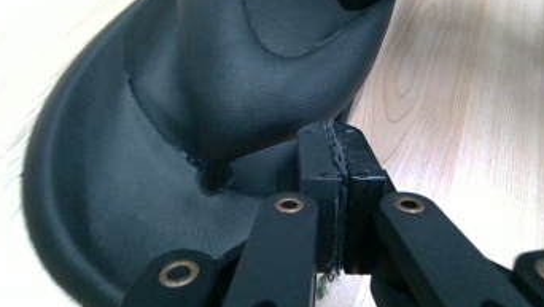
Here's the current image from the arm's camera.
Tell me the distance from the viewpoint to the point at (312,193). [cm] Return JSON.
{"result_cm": 7.6}
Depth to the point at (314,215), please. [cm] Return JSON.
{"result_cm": 6.6}
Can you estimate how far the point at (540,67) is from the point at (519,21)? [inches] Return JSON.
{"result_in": 1.9}
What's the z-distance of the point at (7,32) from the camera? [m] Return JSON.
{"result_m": 0.153}
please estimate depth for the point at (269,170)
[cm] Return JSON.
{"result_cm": 14.8}
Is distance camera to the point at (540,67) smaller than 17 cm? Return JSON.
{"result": false}
